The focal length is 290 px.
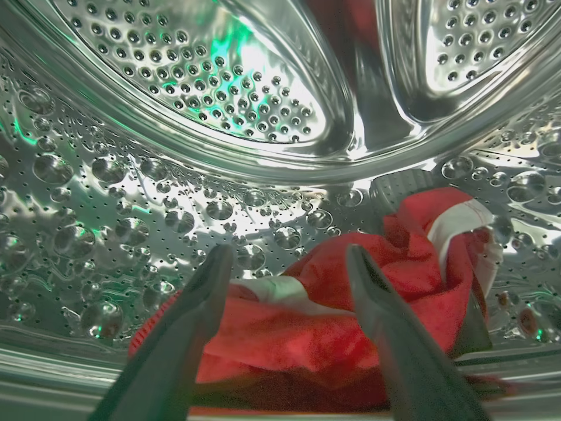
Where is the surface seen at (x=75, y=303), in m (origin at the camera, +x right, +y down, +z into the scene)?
(-0.145, 0.066, 0.204)

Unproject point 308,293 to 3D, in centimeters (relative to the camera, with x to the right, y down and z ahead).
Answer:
(1.7, 4.9, 17.0)

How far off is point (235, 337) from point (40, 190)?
0.663 feet

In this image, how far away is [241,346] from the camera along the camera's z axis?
0.136 metres

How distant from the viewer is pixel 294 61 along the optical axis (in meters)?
0.268

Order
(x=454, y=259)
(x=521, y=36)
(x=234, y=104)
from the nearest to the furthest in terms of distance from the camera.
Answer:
(x=454, y=259) → (x=521, y=36) → (x=234, y=104)

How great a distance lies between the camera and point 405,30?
0.769 feet

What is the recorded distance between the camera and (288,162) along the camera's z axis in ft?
1.145

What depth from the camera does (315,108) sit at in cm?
30.4

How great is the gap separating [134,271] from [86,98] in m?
0.186

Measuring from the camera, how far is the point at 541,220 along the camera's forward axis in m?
0.194

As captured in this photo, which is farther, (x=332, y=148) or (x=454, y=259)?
(x=332, y=148)

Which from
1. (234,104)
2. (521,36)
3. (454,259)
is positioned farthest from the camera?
(234,104)

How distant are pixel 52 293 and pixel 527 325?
1.048 feet

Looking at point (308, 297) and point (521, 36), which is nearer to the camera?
point (308, 297)

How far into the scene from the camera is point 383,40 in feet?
0.795

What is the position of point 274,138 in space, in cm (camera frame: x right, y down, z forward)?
(-0.7, -8.4, 34.2)

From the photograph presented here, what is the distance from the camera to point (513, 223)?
0.206 m

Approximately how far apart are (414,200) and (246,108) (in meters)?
0.202

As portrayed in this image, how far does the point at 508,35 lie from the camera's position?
23.2cm

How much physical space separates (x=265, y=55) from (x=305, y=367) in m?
0.259

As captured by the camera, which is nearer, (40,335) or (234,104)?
(40,335)

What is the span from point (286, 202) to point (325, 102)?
11.2 centimetres
